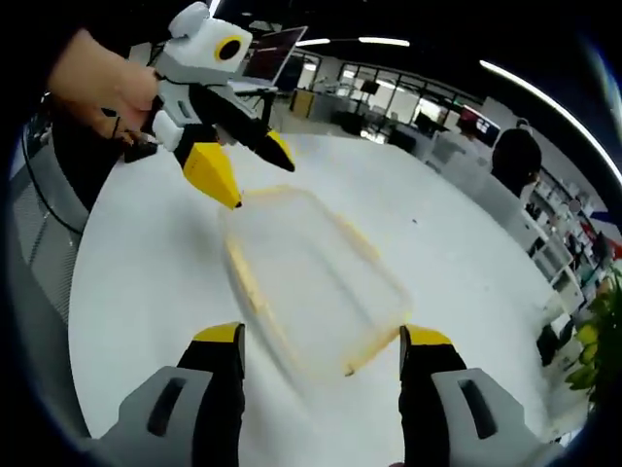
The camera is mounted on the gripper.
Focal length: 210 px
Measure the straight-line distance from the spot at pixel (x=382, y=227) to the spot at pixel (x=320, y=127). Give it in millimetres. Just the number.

4469

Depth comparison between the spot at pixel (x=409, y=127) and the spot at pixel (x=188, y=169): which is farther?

spot at pixel (x=409, y=127)

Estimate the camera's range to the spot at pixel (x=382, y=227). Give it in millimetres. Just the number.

341

